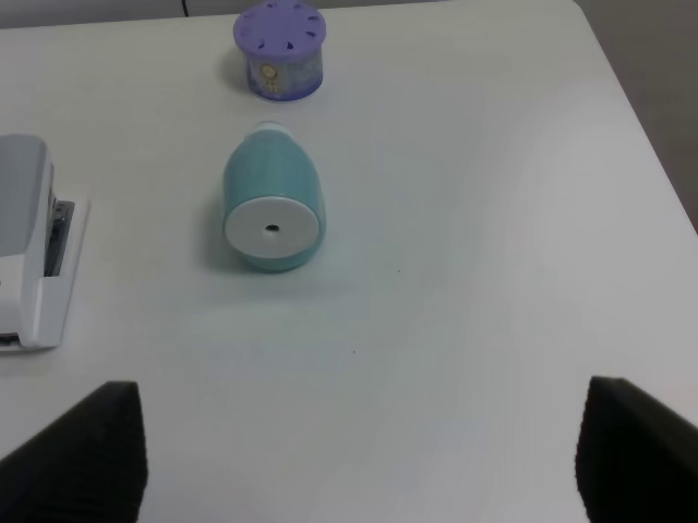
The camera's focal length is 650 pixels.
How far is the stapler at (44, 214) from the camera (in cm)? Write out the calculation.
Real size ~ 13.3 cm
Edges: (44, 142), (44, 349)
Size in pixels = 349 - 142 = 207 px
Depth = focal length * real size / size in pixels = 650 * 13.3 / 207 = 41.8 cm
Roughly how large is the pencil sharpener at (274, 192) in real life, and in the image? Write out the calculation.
Real size ~ 10.0 cm
Edges: (274, 122), (274, 271)
Size in pixels = 271 - 122 = 149 px
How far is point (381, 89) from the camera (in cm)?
58.0
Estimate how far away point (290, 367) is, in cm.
41.6
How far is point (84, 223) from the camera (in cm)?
48.8
